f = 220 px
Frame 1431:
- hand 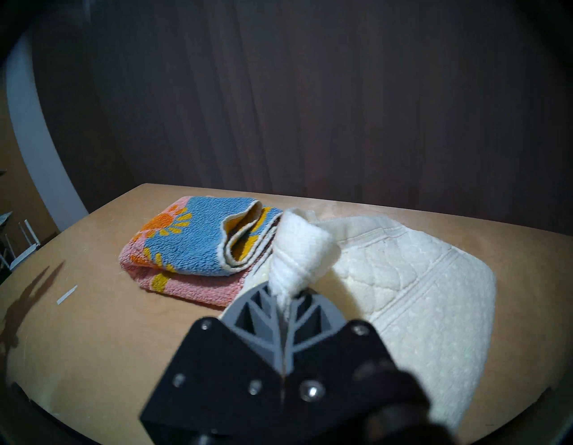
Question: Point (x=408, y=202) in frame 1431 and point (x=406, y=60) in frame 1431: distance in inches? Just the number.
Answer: 20

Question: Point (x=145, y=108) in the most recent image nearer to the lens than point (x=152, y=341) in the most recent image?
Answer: No.

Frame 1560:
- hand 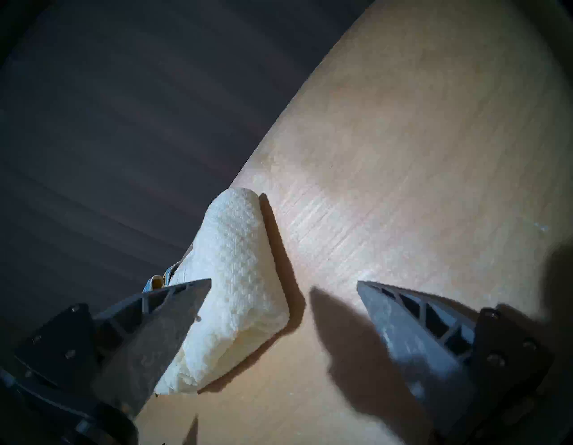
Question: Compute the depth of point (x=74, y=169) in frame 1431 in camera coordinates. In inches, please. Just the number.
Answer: 63

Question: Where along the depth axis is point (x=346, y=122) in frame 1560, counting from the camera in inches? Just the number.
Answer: 8

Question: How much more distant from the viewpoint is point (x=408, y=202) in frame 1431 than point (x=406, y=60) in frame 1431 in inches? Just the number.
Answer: 10

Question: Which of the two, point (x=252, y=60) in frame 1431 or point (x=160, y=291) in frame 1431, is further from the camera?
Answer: point (x=252, y=60) in frame 1431

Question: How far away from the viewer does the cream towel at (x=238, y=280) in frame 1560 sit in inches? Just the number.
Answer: 6

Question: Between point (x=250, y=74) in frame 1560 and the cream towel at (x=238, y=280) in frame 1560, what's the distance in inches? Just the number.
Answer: 32

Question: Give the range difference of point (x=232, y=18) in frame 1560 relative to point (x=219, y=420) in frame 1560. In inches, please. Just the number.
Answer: 18

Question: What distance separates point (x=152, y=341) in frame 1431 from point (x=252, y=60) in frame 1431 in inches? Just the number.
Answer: 39

